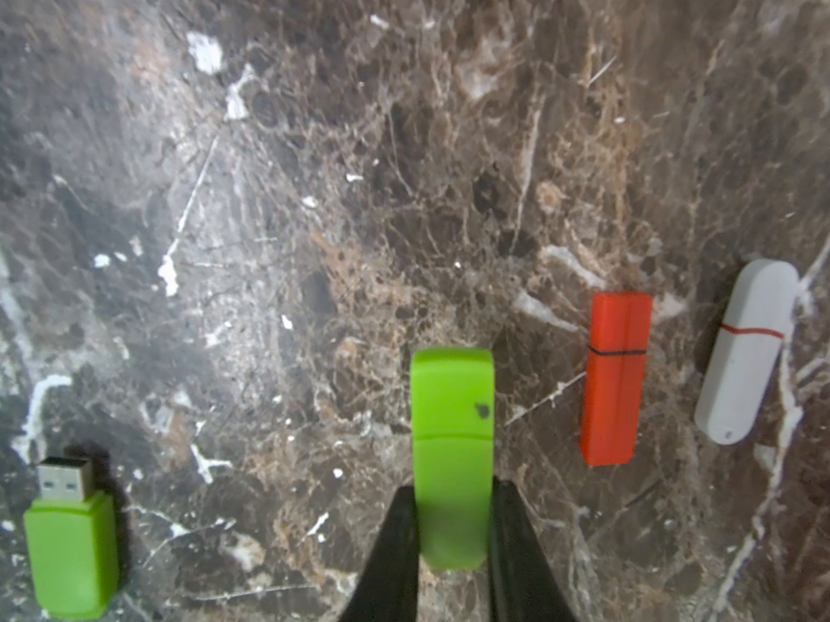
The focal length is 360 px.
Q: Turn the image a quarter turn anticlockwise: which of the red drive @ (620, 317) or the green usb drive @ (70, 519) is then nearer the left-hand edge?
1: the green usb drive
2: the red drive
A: 2
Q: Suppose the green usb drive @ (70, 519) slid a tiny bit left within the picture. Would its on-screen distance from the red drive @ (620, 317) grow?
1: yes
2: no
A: 1
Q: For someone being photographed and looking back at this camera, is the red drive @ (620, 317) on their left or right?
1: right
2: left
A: 2
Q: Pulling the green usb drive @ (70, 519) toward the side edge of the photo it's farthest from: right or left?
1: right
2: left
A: 1
